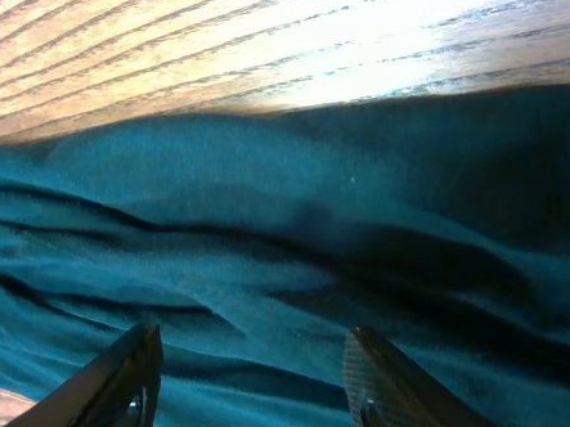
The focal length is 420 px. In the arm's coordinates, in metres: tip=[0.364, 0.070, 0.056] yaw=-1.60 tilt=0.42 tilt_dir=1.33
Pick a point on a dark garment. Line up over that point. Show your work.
Dark garment: pixel (448, 220)
Spot straight below the gripper: (322, 238)
Offset right in the image ~ 0.040 m
Offset up in the image ~ 0.015 m
Image right, in the arm's axes = (cos(yaw), sin(yaw)) = (cos(-1.60), sin(-1.60)) = (-0.029, -1.000)
Image up, in the arm's axes = (-sin(yaw), cos(yaw)) = (1.000, -0.029)
Move = offset right * image right + offset up * image up = 0.040 * (-0.029, -1.000) + 0.015 * (1.000, -0.029) = (0.014, -0.040) m
Goal = tip + move = (0.364, 0.070) + (0.014, -0.040) = (0.378, 0.030) m
Distance to move = sqrt(0.014**2 + (-0.040)**2) = 0.042 m
Lined up already (within 0.02 m)? 0.042 >= 0.02, so no
